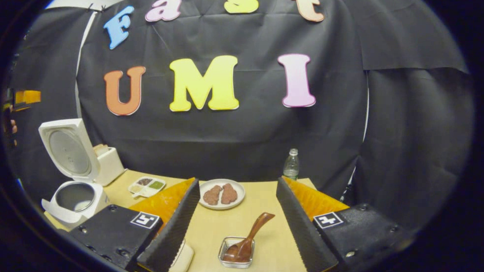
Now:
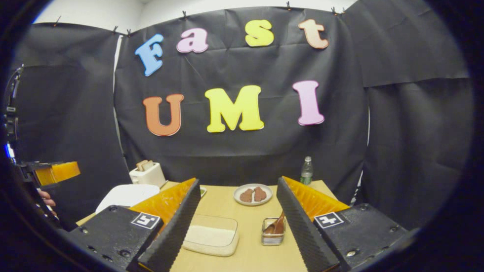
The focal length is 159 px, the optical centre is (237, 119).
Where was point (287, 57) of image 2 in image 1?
[273, 27]
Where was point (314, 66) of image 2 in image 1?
[306, 39]
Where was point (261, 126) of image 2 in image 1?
[235, 105]
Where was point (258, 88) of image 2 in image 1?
[234, 59]
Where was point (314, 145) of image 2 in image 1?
[301, 134]
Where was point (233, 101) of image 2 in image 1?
[202, 73]
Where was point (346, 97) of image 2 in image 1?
[342, 78]
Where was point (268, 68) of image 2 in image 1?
[249, 37]
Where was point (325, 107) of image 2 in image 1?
[317, 88]
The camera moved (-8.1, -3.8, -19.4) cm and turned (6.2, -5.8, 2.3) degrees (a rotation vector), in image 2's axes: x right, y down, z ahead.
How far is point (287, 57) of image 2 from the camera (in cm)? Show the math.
Same point in image 1: (273, 27)
Lens distortion: too large to triangulate
Depth by eye ≈ 94.9 cm
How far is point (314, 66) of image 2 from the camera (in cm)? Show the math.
Same point in image 1: (306, 39)
Lens distortion: too large to triangulate
Depth by eye ≈ 91.7 cm
